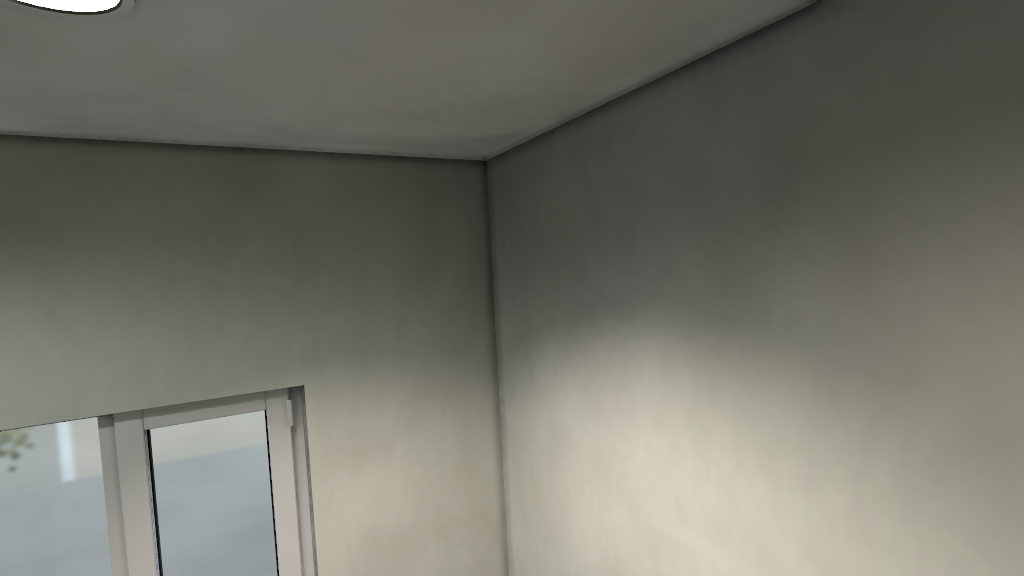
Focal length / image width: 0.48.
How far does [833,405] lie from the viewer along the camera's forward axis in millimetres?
755

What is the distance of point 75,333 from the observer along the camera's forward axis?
1222 millimetres

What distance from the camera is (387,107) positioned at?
3.641 feet

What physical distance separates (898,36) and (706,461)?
29.42 inches

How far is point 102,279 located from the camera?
1245 millimetres

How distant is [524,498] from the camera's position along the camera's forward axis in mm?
1656

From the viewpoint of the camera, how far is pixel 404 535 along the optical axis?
63.73 inches

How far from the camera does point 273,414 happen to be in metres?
1.49

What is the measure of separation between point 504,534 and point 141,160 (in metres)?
1.59

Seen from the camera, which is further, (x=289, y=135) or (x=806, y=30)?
(x=289, y=135)

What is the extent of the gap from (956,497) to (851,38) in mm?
618

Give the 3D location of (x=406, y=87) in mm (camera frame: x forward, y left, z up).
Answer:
(994, 208, 396)

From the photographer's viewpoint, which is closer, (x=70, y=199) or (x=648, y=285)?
(x=648, y=285)

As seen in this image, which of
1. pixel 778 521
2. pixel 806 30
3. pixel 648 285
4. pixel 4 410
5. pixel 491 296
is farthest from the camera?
pixel 491 296

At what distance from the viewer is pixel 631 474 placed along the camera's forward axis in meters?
1.17

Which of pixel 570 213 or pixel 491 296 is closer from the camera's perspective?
pixel 570 213

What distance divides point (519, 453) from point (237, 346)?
915 mm

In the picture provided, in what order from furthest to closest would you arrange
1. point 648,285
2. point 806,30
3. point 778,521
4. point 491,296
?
1. point 491,296
2. point 648,285
3. point 778,521
4. point 806,30

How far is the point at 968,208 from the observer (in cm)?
60.0

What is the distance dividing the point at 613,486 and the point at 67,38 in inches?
52.42

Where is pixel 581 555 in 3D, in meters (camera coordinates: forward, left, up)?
(1.383, -0.191, -0.735)

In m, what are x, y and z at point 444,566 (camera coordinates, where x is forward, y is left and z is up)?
(1.686, 0.226, -0.933)

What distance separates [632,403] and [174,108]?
1.17 m
